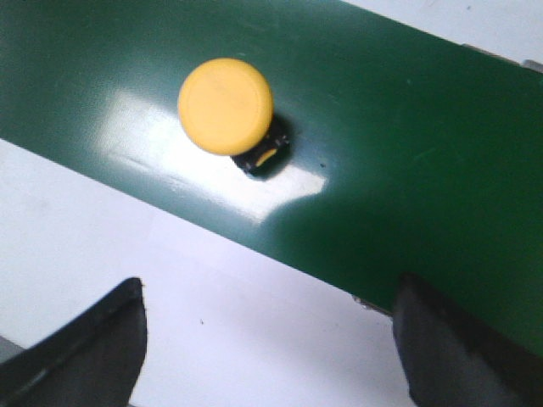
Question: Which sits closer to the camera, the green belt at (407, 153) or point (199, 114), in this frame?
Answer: point (199, 114)

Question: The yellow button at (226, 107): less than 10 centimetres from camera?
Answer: nope

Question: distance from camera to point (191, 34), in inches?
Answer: 9.5 inches

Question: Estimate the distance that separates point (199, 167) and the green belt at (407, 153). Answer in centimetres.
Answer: 11.6 centimetres

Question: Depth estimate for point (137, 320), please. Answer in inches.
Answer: 4.1 inches

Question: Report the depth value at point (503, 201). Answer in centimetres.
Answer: 22.4 centimetres

